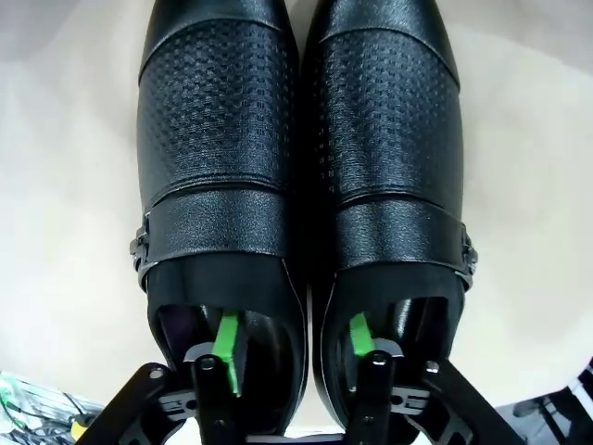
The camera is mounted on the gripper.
**Estimate the true distance between the spot at 398,175 and the spot at 557,320. Answer in meters. Roughly is fine. Reply in plain English.**
Best guess: 0.28 m.

**Which one is closer to the lens, the spot at 361,359 or the spot at 454,132, in this image? Reply in plain English.**
the spot at 361,359

**Check whether the spot at 557,320 lies at a greater depth than the spot at 153,175. Write 1 for yes and 0 for no.**
1

**What's the range from the camera to the spot at 434,237 (meters)? Roughly is fine. Reply in plain English.**
Maybe 0.11 m.

**Please determine how far apart the spot at 434,237 and the spot at 154,81 are. Answer in meters. Roughly is fine. Reply in plain English.**
The distance is about 0.13 m.

**From where this photo was taken, how far away is the spot at 154,81 (meters)? Roughly is fine. Reply in plain English.**
It's roughly 0.13 m from the lens.

**Please tell me the depth of the spot at 398,175 as seen from the camera. Answer in meters. Roughly is fine. Reply in plain English.**
The spot at 398,175 sits about 0.11 m away.

